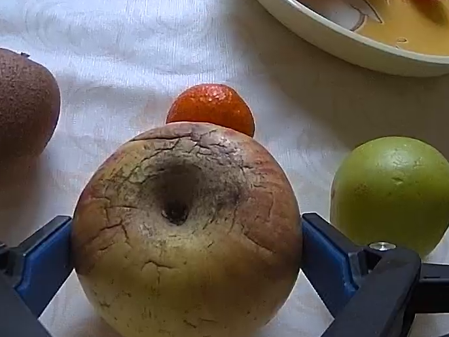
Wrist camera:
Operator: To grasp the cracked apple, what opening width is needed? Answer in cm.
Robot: 6.2 cm
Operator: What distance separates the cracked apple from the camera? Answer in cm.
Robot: 11.4 cm
